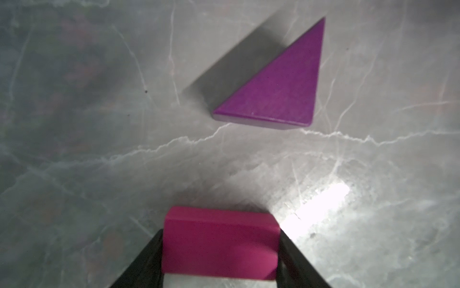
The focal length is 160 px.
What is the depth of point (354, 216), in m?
0.099
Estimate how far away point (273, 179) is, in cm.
9.7
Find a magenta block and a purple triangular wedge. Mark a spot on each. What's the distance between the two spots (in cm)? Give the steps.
Magenta block: pixel (218, 243), depth: about 8.2 cm
Purple triangular wedge: pixel (273, 102), depth: about 7.0 cm
Gap in the image plane: about 6.9 cm
Depth gap = 8.2 - 7.0 = 1.2 cm
Distance = sqrt(gap in the image plane^2 + depth gap^2) = sqrt(6.9^2 + 1.2^2) = 7.0 cm
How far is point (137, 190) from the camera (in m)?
0.098
